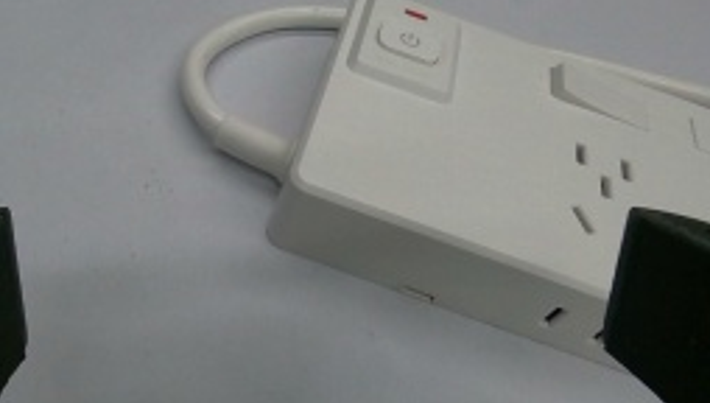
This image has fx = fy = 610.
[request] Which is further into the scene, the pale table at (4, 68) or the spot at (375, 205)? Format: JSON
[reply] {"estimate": "pale table at (4, 68)"}
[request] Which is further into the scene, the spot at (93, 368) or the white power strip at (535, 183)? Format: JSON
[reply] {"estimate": "white power strip at (535, 183)"}
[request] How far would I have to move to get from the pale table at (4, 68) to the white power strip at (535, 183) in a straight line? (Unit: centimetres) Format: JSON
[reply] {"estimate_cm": 14.7}
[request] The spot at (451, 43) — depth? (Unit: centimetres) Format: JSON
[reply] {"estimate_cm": 18.2}
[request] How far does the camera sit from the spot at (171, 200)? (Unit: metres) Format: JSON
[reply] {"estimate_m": 0.153}
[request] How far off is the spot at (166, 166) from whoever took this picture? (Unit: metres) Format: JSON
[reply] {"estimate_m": 0.159}
